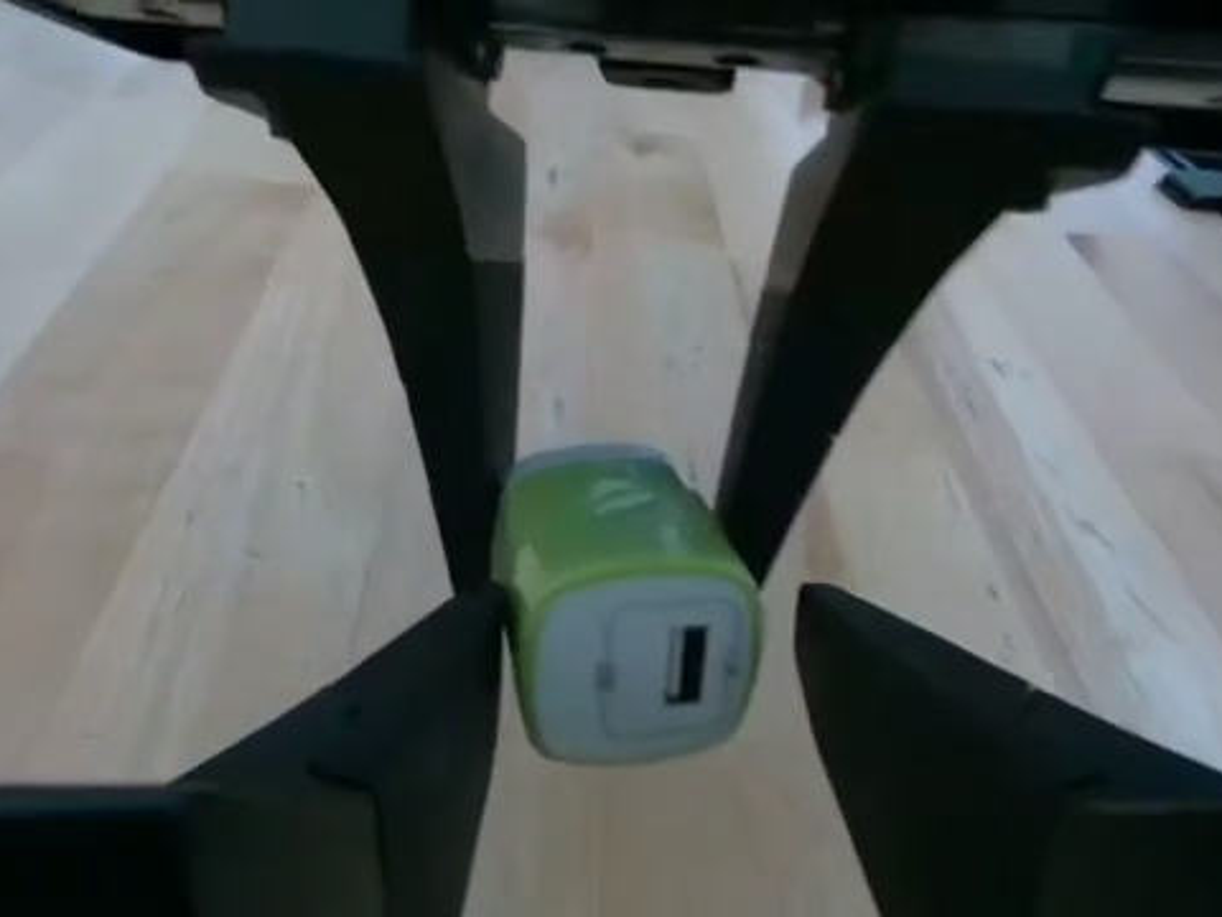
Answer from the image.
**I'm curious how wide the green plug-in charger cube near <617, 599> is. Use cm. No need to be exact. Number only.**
3

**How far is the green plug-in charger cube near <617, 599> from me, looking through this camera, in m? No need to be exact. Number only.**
0.09

